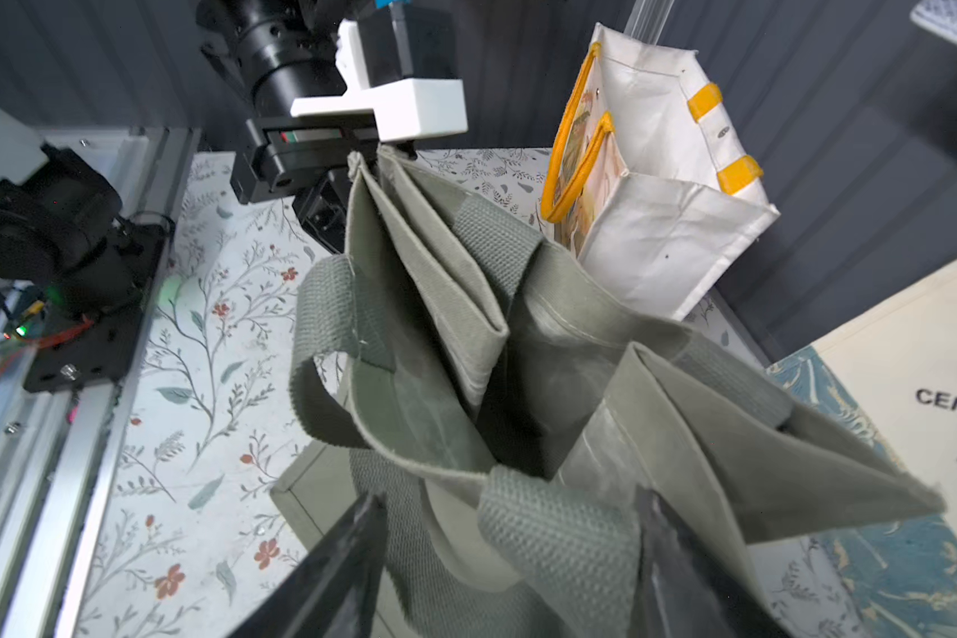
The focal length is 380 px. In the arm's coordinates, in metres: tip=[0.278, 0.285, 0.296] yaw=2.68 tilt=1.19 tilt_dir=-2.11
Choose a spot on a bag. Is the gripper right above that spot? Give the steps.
Bag: pixel (655, 203)
Where the gripper would land: (439, 604)
Offset right in the image ≈ 0.138 m
Offset up in the image ≈ 0.253 m
Image right, in the arm's axes = (cos(yaw), sin(yaw)) = (cos(2.68), sin(2.68)) = (-0.895, 0.445)
Image up, in the arm's axes = (-sin(yaw), cos(yaw)) = (-0.445, -0.895)
Move = offset right × image right + offset up × image up = 0.138 × (-0.895, 0.445) + 0.253 × (-0.445, -0.895) = (-0.236, -0.165) m
Goal = tip + move = (0.278, 0.285) + (-0.236, -0.165) = (0.042, 0.120) m
Length of the move = √((-0.236)² + (-0.165)²) = 0.288 m
Lined up (within 0.02 m)? 0.288 ≥ 0.02, so no
